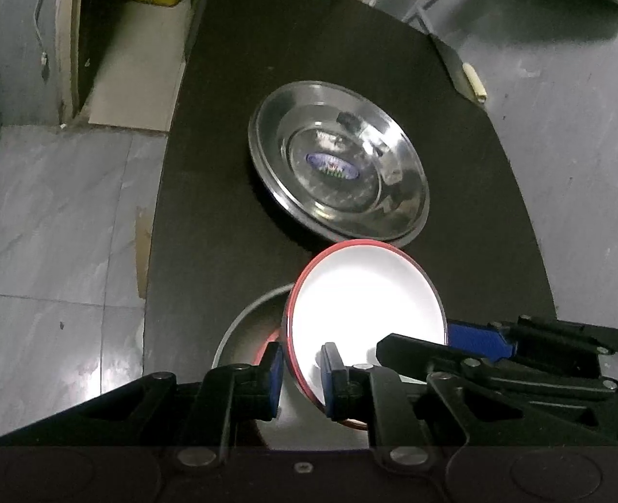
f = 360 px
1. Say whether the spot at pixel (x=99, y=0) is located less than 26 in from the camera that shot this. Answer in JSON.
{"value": false}
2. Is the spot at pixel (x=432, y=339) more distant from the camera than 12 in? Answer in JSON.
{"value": false}
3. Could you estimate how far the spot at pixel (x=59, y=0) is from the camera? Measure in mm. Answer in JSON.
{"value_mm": 555}
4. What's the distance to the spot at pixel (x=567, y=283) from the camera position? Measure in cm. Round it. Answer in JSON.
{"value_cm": 39}
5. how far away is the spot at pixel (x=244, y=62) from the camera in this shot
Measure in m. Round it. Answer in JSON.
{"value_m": 0.32}
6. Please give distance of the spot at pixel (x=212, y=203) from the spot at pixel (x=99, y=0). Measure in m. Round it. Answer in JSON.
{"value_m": 1.74}
